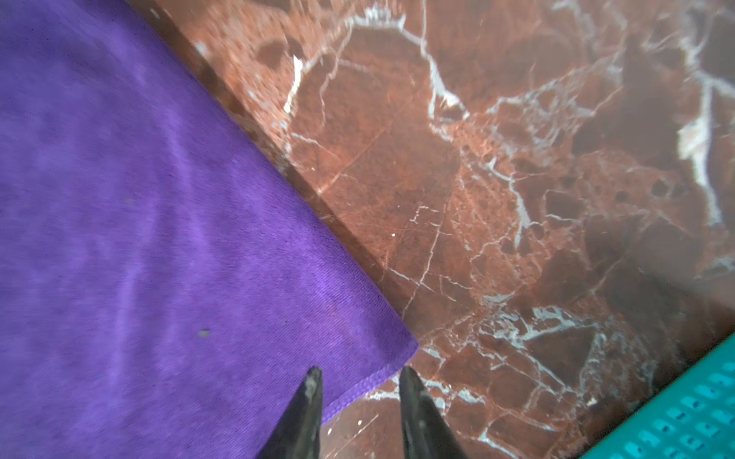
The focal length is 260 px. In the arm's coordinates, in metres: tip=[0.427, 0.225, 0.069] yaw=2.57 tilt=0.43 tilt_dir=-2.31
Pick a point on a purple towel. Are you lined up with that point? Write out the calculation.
Purple towel: pixel (182, 287)
Spot straight below the gripper: (348, 322)
Error right in the picture ≈ -0.090 m
Error up in the picture ≈ 0.020 m
Picture right, in the arm's axes = (cos(yaw), sin(yaw)) = (cos(2.57), sin(2.57)) = (-0.841, 0.541)
Picture up, in the arm's axes = (-sin(yaw), cos(yaw)) = (-0.541, -0.841)
Move = error right × picture right + error up × picture up = -0.090 × (-0.841, 0.541) + 0.020 × (-0.541, -0.841) = (0.065, -0.066) m
New position = tip + move = (0.427, 0.225) + (0.065, -0.066) = (0.492, 0.159) m
Distance to move = √(0.065² + (-0.066)²) = 0.093 m
Lined up (within 0.02 m)? 0.093 ≥ 0.02, so no
